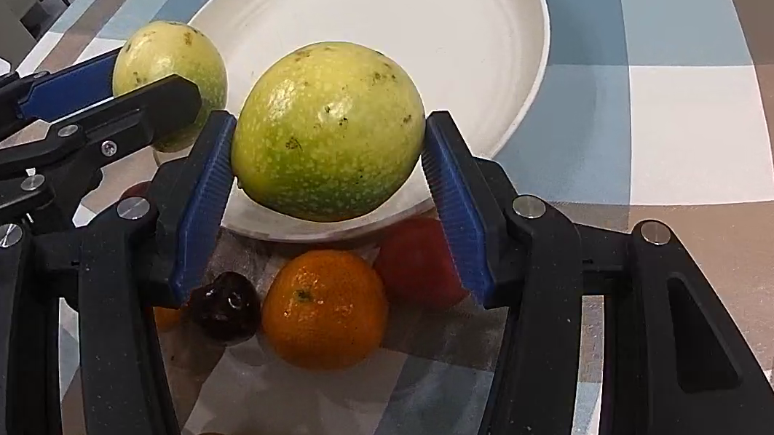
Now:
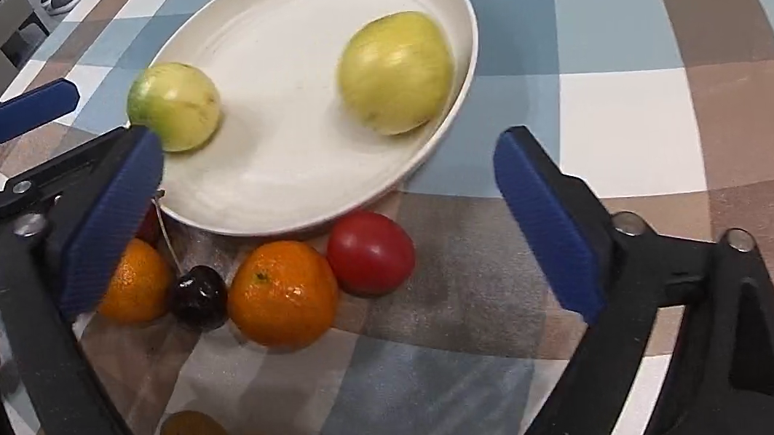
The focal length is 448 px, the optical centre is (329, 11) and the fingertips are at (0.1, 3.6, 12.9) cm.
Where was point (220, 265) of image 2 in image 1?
[249, 270]
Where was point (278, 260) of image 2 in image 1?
[325, 274]
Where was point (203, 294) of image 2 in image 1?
[232, 306]
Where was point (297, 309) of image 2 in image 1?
[345, 331]
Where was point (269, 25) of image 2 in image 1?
out of view
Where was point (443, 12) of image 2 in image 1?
out of view
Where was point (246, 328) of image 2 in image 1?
[282, 348]
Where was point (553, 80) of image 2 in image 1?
[622, 72]
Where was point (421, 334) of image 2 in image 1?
[476, 354]
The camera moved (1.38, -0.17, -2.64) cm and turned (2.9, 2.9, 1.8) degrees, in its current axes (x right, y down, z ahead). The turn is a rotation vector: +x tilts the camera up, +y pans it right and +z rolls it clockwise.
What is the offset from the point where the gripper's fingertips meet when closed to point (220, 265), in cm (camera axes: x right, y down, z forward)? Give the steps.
Same point in image 1: (249, 270)
Lens distortion: too large to triangulate
Estimated depth ~ 18.7 cm
Right of the camera ~ -5.3 cm
Down from the camera ~ 12.3 cm
From the fingertips = (right, down, depth) - fingertips = (-5.3, 12.3, 18.7) - (0.1, 3.6, 12.9) = (-5.4, 8.7, 5.8) cm
Would closing now pinch that exact spot? no
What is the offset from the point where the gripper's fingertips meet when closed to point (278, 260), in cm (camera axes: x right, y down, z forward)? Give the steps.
Same point in image 1: (325, 274)
Lens distortion: large, but it has little effect on this depth
Corrected for the turn = (325, 274) rotated by (-2.9, -2.9, -1.8) degrees = (311, 306)
Shift in y = 306 - 260 = 46 px
Pixels from centre = 306 - 11 = 295 px
Depth = (focal length * move down - pixels from centre * move ahead) / shift = (448 * (-0.17) - 295 * (-2.64)) / 46 = (-76.16 - (-778.8)) / 46 = 702.64 / 46 = 15.3 cm
Right of the camera ~ -2.0 cm
Down from the camera ~ 9.6 cm
From the fingertips = (right, down, depth) - fingertips = (-2.0, 9.6, 15.3) - (0.1, 3.6, 12.9) = (-2.1, 6.0, 2.4) cm
Would closing now pinch that exact spot? no
